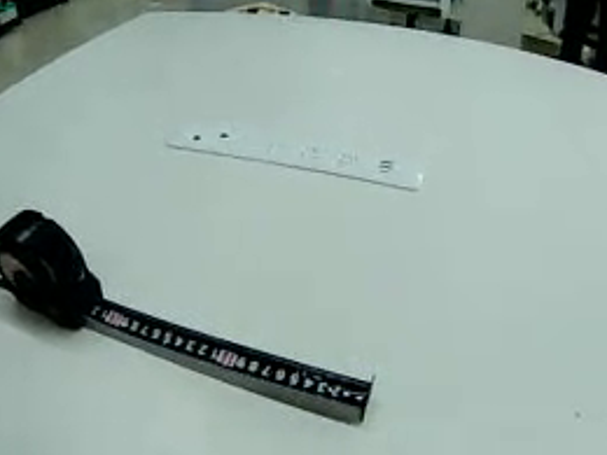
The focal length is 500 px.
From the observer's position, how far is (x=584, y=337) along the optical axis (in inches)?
14.29

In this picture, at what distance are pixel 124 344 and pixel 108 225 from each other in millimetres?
157

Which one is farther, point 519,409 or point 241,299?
point 241,299

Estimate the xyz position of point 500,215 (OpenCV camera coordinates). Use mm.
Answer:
(204, -14, 485)

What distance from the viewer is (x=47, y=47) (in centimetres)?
345.4

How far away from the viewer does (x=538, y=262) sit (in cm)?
43.2

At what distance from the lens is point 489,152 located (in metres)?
0.59

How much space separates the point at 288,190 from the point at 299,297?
150 mm

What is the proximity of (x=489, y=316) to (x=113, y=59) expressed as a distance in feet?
2.61

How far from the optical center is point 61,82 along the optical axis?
0.77 meters

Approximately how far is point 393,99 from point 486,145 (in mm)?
163

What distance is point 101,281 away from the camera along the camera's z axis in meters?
0.40

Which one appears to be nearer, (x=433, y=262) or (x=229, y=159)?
(x=433, y=262)

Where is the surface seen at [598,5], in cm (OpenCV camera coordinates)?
(173.1, -128.1, 228.3)

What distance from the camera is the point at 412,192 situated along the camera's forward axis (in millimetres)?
512

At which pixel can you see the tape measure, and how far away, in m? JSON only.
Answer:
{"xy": [45, 267], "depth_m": 0.326}

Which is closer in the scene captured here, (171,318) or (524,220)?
(171,318)

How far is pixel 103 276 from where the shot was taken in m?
0.41
